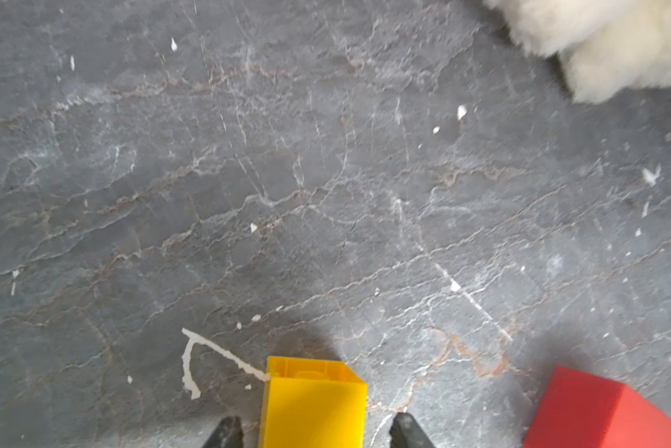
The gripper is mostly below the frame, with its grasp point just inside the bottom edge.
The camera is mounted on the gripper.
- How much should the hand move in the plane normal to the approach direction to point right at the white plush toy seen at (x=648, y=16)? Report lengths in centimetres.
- 14.3 centimetres to the right, 10.1 centimetres up
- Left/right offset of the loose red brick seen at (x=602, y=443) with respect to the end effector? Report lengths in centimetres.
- 10.6 centimetres to the right
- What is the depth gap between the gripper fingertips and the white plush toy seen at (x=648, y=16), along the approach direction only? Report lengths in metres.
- ~0.112 metres
